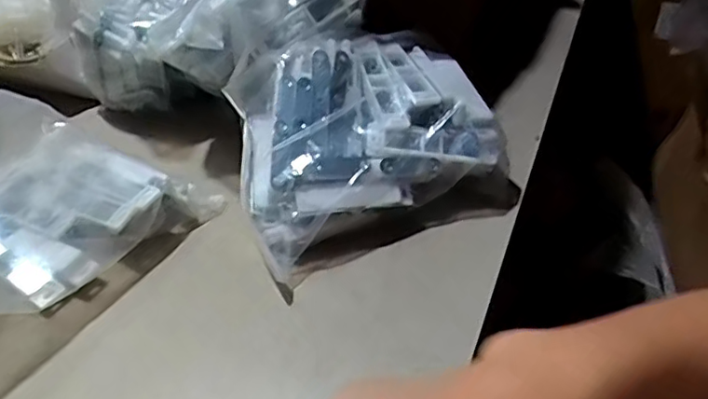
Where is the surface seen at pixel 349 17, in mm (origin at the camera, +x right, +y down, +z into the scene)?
(-3, -142, 469)

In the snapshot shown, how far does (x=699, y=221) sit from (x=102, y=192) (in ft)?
2.152

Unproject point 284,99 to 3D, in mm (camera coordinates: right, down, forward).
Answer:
(-47, -68, 411)

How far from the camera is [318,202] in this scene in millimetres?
404

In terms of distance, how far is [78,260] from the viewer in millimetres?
403

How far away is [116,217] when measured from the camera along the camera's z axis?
410 millimetres

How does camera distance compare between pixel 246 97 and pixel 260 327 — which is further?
pixel 246 97

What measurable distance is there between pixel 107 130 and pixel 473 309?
0.369 metres

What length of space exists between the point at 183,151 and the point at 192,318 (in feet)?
0.603

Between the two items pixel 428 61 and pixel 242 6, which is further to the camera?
pixel 428 61

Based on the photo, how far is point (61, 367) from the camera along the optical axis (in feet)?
1.181

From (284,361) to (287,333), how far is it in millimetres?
20

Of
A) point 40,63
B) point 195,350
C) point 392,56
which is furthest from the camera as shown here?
point 40,63

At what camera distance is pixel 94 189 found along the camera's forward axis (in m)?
0.431

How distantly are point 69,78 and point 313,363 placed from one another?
0.369 m

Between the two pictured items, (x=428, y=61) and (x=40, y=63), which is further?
(x=40, y=63)

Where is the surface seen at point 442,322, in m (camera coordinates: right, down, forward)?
(0.055, 0.076, 0.375)

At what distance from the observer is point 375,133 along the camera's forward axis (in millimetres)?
420

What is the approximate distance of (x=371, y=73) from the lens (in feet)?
1.473

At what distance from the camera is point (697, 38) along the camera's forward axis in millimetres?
670

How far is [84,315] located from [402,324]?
20.7 centimetres

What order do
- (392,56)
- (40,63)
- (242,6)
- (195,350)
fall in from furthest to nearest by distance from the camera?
(40,63) → (392,56) → (242,6) → (195,350)

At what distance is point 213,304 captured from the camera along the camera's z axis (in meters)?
0.391
